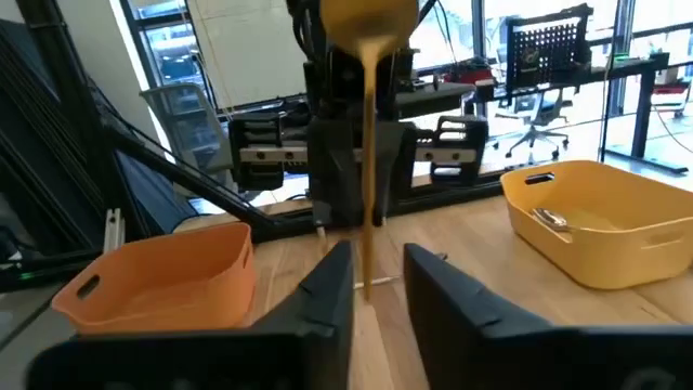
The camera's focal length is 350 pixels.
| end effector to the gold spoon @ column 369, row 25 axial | 79 mm |
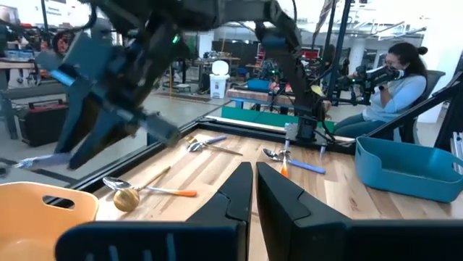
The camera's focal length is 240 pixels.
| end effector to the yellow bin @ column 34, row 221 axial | 139 mm |
